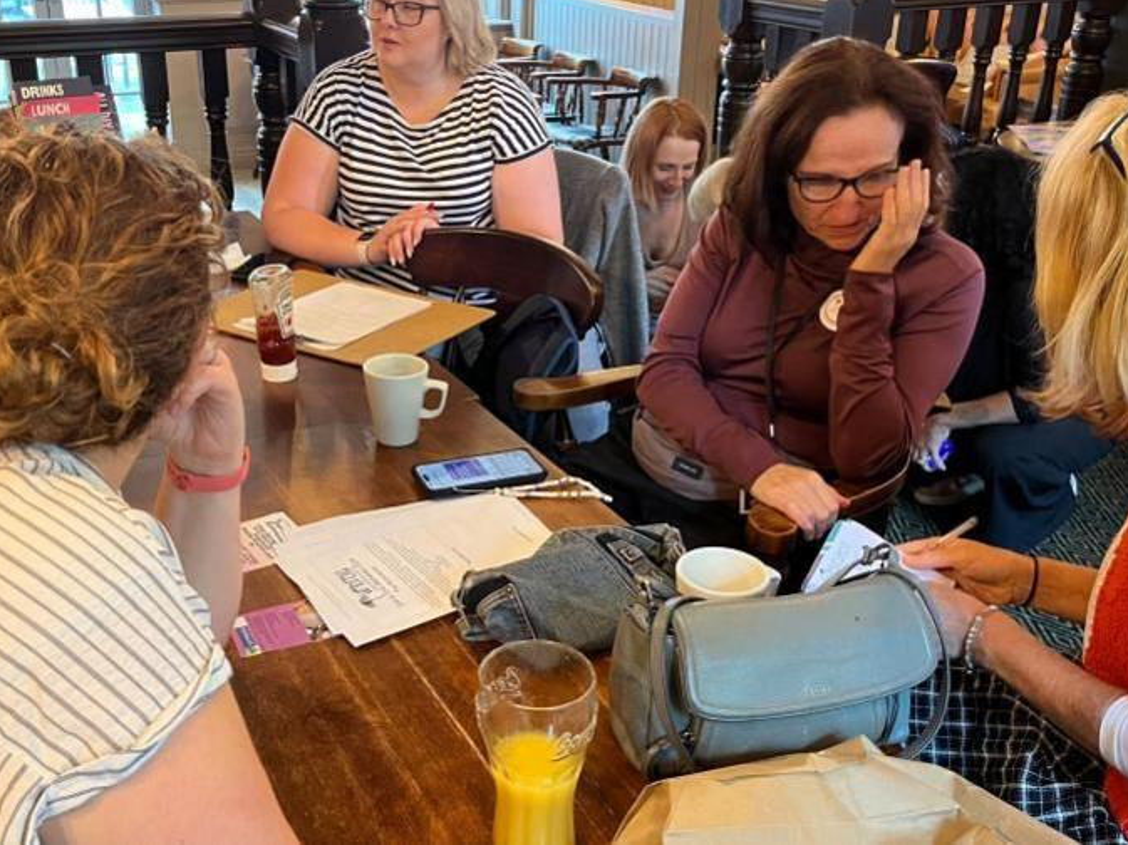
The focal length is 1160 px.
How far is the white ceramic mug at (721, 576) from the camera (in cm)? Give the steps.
Edge pixels: (673, 574), (780, 574)
Actual size ≈ 10.0 cm
Size in the image = 780 - 673 = 107 px
Depth = focal length · actual size / size in the image = 1160 · 10.0 / 107 = 108.4 cm
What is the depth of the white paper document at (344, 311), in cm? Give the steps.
Edge pixels: (233, 326), (429, 301)
Actual size ≈ 33.1 cm
Size in the image = √((429 - 233)² + (326 - 301)²) = 198 px
Depth = focal length · actual size / size in the image = 1160 · 33.1 / 198 = 193.9 cm
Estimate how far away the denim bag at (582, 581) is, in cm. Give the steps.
Edge pixels: (452, 599), (676, 592)
Actual size ≈ 21.8 cm
Size in the image = √((676 - 452)² + (599 - 592)²) = 224 px
Depth = focal length · actual size / size in the image = 1160 · 21.8 / 224 = 112.9 cm
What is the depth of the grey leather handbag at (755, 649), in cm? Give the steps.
Edge pixels: (607, 685), (943, 644)
Actual size ≈ 27.5 cm
Size in the image = √((943 - 607)² + (685 - 644)²) = 338 px
Depth = focal length · actual size / size in the image = 1160 · 27.5 / 338 = 94.4 cm
